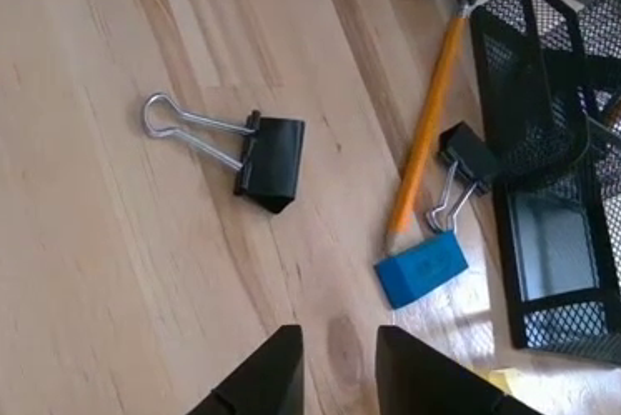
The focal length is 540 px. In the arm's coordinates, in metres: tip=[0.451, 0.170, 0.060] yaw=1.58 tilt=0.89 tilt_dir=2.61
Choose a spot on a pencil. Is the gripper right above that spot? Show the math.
Pencil: pixel (427, 127)
Going straight down, the gripper lands at: (212, 384)
Gap right in the image ≈ 0.101 m
Gap up in the image ≈ 0.127 m
Image right, in the arm's axes = (cos(yaw), sin(yaw)) = (cos(1.58), sin(1.58)) = (-0.009, 1.000)
Image up, in the arm's axes = (-sin(yaw), cos(yaw)) = (-1.000, -0.009)
Move = gap right × image right + gap up × image up = 0.101 × (-0.009, 1.000) + 0.127 × (-1.000, -0.009) = (-0.128, 0.100) m
Target = tip + move = (0.451, 0.170) + (-0.128, 0.100) = (0.323, 0.270) m
Length of the move = √((-0.128)² + 0.100²) = 0.162 m
Lined up (within 0.02 m)? 0.162 ≥ 0.02, so no
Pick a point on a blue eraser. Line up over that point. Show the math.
Blue eraser: pixel (420, 269)
Going straight down, the gripper lands at: (212, 384)
Gap right in the image ≈ 0.086 m
Gap up in the image ≈ 0.052 m
Image right, in the arm's axes = (cos(yaw), sin(yaw)) = (cos(1.58), sin(1.58)) = (-0.009, 1.000)
Image up, in the arm's axes = (-sin(yaw), cos(yaw)) = (-1.000, -0.009)
Move = gap right × image right + gap up × image up = 0.086 × (-0.009, 1.000) + 0.052 × (-1.000, -0.009) = (-0.053, 0.086) m
Target = tip + move = (0.451, 0.170) + (-0.053, 0.086) = (0.398, 0.256) m
Length of the move = √((-0.053)² + 0.086²) = 0.101 m
Lined up before moving (within 0.02 m)? 0.101 ≥ 0.02, so no
